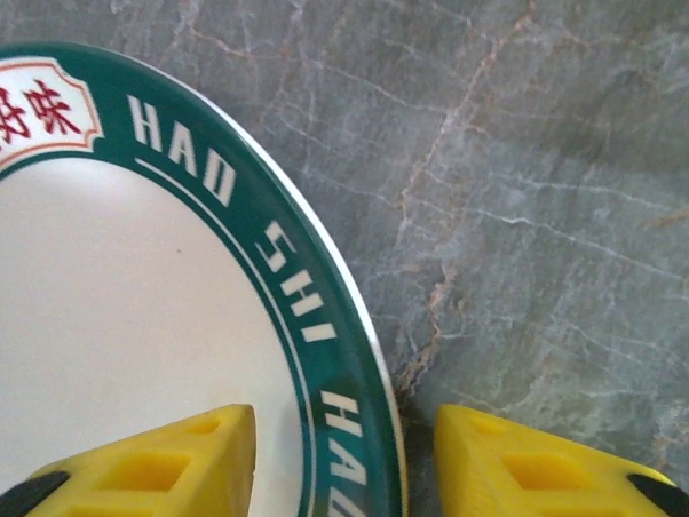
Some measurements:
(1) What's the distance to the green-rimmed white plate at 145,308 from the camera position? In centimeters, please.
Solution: 11.5 centimeters
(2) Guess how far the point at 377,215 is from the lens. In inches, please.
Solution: 3.7 inches
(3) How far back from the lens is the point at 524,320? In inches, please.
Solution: 3.4 inches
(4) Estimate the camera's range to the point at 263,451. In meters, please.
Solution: 0.107 meters
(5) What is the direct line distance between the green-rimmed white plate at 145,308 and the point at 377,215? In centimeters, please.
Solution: 6.6 centimeters
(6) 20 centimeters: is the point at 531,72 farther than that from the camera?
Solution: no
